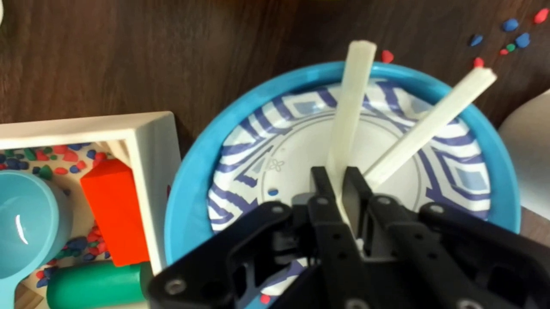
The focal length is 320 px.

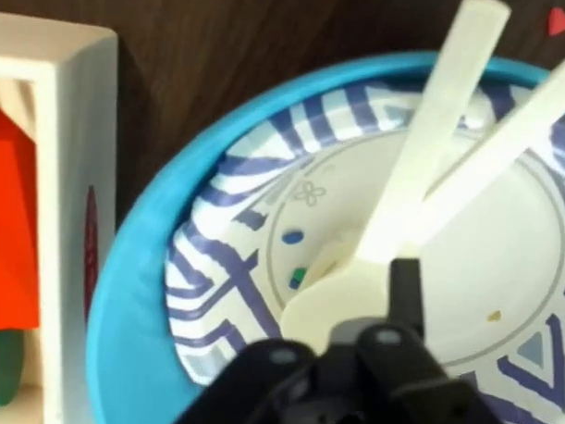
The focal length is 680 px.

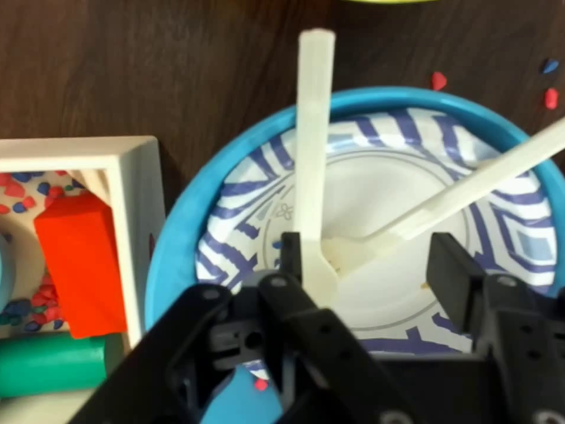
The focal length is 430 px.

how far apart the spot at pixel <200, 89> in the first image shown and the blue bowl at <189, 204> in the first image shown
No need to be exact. 3 inches.
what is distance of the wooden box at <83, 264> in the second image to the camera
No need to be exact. 8 inches.
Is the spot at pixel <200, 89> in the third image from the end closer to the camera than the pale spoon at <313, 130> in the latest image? No.
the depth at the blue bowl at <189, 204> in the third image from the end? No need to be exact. 6 inches.
